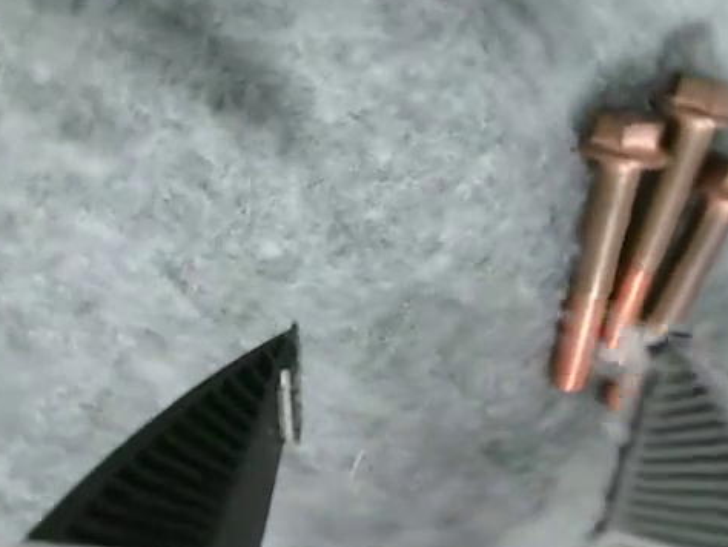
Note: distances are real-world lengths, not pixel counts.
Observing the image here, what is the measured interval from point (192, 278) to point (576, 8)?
109mm

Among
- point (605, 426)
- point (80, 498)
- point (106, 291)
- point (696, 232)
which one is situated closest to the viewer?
point (80, 498)

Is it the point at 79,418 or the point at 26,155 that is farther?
the point at 79,418

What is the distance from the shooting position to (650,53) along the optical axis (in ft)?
0.557

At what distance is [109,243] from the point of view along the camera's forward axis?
0.155 m

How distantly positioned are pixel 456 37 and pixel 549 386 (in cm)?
10.1

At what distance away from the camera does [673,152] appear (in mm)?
171

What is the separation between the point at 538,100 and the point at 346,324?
0.235 feet

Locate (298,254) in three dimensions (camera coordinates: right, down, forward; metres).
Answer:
(-0.016, -0.005, 0.166)

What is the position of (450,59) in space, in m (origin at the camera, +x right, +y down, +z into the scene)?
(0.020, -0.049, 0.157)

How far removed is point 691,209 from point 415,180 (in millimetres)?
75

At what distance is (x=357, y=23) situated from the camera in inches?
5.85

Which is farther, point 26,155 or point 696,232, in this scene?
point 696,232

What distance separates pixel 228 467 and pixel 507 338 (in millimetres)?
109

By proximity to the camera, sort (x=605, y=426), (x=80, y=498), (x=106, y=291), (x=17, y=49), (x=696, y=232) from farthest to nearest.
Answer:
(x=605, y=426) > (x=696, y=232) > (x=106, y=291) > (x=17, y=49) > (x=80, y=498)

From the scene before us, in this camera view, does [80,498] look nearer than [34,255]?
Yes

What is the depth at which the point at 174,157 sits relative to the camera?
0.493 feet

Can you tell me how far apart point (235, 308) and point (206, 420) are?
0.063m

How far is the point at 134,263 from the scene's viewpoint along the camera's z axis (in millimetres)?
158

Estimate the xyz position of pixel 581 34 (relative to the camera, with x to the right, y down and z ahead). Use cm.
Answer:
(5.0, -5.6, 16.3)

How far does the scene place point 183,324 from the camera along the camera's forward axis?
0.167m

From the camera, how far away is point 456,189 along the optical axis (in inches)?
6.69

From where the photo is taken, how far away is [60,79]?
13.8 centimetres
